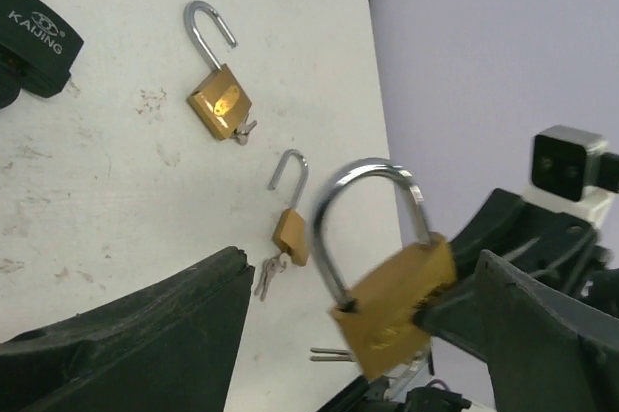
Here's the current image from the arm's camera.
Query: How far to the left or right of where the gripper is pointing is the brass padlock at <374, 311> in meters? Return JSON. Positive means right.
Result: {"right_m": 0.005}
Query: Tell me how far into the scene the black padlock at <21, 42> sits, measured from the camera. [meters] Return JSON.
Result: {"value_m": 0.260}
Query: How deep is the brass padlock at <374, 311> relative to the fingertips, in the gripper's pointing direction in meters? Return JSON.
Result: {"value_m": 0.005}
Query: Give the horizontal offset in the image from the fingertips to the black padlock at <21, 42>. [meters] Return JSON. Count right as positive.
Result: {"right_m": -0.211}
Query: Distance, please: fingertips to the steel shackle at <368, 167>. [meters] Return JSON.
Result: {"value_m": 0.046}
